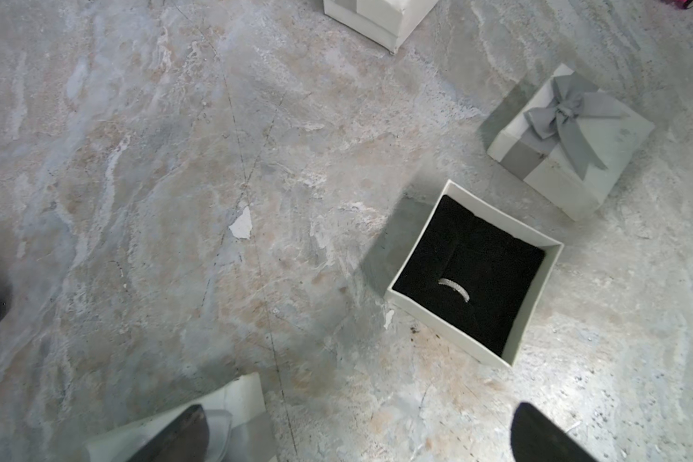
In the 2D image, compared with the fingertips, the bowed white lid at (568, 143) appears higher.
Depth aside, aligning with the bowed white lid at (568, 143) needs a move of 0.134m to the right and 0.046m up.
